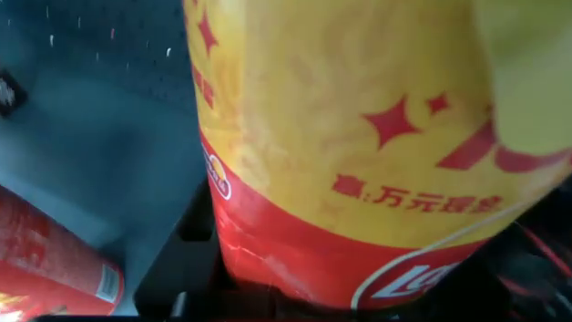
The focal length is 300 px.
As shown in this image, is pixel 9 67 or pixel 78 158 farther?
pixel 9 67

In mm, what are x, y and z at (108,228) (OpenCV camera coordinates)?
(-191, 73, 317)

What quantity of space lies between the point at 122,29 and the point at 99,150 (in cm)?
15.3

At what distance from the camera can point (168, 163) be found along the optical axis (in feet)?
1.213

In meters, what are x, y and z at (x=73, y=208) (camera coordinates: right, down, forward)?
(-0.238, 0.053, 0.328)

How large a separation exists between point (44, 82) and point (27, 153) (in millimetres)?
139

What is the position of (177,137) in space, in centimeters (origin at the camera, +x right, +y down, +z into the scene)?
(-14.6, -3.2, 39.6)

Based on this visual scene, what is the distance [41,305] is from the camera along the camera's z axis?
7.04 inches

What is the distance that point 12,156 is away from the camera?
1.203 feet

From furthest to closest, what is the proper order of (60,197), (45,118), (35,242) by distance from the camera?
(45,118) > (60,197) > (35,242)

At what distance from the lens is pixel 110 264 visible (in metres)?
0.257

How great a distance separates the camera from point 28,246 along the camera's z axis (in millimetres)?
160

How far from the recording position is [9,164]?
14.14 inches

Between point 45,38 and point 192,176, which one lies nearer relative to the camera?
point 192,176

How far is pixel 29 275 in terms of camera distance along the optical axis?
6.38 inches

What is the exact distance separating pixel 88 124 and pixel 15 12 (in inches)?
8.17

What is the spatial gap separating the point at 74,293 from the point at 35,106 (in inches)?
13.69

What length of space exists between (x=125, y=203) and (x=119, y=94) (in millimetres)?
194

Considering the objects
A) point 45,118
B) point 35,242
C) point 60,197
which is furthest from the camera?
point 45,118

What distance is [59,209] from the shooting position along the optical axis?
0.327 meters

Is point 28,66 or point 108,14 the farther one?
point 28,66

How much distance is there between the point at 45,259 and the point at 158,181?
0.187 meters

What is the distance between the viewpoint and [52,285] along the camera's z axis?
0.589 feet
